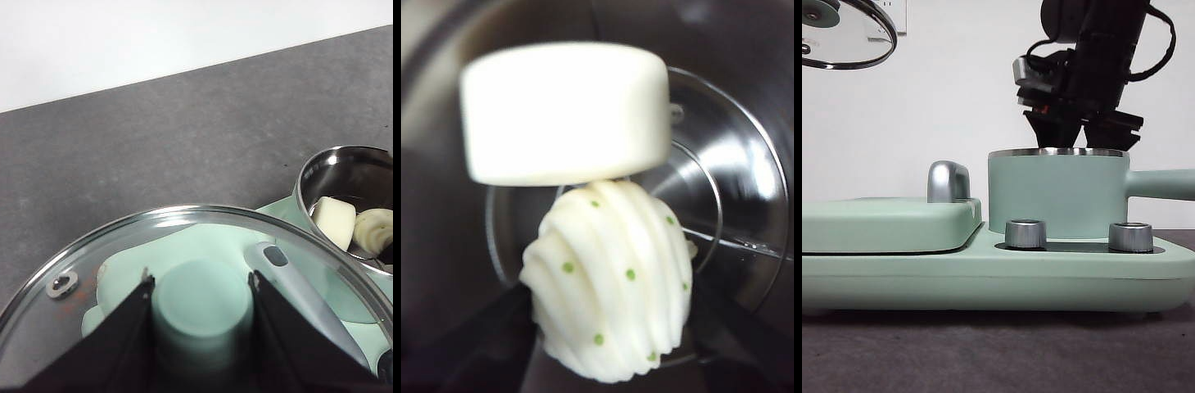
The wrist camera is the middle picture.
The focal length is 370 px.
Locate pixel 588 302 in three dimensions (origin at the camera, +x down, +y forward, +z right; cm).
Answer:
(2.7, 9.3, -0.2)

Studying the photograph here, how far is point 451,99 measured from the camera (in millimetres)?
112

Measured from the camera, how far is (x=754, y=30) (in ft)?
0.340

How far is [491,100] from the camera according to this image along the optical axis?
96 mm

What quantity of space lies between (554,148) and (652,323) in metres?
0.051

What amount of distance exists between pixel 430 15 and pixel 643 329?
9.4 centimetres

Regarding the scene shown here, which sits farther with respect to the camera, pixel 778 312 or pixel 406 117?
pixel 778 312

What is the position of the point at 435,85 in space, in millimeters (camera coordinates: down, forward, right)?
(-31, 106, -45)

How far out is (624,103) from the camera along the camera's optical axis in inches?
3.82

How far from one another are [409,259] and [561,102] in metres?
0.068

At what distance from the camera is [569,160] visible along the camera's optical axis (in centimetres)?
9.5

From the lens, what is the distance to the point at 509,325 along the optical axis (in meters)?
0.093

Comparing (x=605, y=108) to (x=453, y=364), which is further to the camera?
(x=605, y=108)

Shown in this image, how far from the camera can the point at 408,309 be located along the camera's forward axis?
0.114m

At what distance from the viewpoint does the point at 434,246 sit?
0.401ft

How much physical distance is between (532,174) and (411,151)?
40 millimetres

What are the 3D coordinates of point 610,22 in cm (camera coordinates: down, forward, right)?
(-5.1, 10.8, 0.4)

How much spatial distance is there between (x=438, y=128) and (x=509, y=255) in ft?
0.178

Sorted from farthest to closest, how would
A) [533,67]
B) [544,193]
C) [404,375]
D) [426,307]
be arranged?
[544,193]
[426,307]
[533,67]
[404,375]

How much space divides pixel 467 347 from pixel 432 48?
0.075 metres

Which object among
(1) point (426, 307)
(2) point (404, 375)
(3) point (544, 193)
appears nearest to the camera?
(2) point (404, 375)

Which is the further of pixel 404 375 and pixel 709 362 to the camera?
pixel 709 362

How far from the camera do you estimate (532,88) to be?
93mm
